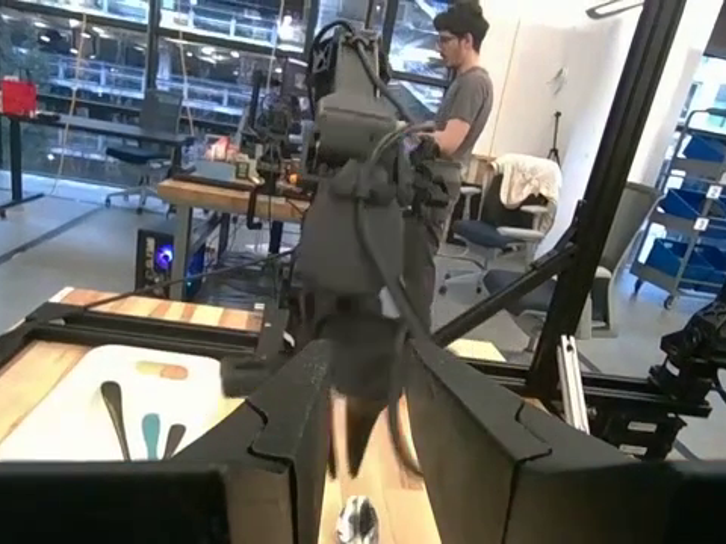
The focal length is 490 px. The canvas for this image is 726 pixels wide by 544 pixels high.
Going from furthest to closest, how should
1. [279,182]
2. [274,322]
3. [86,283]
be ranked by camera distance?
[86,283] → [279,182] → [274,322]

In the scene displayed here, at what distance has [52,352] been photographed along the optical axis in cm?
60.5

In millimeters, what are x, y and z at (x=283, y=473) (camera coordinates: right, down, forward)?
(-9, 22, 52)

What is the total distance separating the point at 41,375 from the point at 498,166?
3.339 meters

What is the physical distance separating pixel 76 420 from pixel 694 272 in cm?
496.4

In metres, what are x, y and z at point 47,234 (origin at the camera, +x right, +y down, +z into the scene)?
(-2.303, -0.271, 3.408)

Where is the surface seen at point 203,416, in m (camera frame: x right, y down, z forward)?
(-0.169, 0.153, 0.506)

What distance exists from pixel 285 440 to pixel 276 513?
1.6cm

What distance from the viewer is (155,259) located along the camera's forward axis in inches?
95.96

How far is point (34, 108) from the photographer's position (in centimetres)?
346.7

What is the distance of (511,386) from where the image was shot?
2.452ft

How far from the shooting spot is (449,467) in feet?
0.262

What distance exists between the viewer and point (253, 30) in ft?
12.857

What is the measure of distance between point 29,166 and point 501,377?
15.463 feet

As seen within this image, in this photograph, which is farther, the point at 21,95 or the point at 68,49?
the point at 68,49

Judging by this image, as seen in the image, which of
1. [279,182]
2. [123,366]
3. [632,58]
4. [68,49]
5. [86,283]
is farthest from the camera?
[68,49]

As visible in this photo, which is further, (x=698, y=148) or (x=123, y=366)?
(x=698, y=148)

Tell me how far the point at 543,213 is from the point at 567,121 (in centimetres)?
167.6

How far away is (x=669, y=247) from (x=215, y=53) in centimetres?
420.3

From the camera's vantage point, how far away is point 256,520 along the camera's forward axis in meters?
0.038

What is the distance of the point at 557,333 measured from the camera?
71.4 cm

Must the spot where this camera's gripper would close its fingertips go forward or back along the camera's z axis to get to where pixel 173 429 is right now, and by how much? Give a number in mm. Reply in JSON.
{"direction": "forward", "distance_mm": 380}

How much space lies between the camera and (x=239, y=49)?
394.0 cm

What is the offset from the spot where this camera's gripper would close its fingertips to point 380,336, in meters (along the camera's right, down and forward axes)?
(0.008, 0.021, 0.203)

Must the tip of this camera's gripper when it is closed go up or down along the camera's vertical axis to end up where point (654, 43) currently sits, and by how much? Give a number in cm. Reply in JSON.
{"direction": "up", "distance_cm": 29.4}

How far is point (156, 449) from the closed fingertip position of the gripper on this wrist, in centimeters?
44.7

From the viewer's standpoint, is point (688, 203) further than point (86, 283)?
Yes
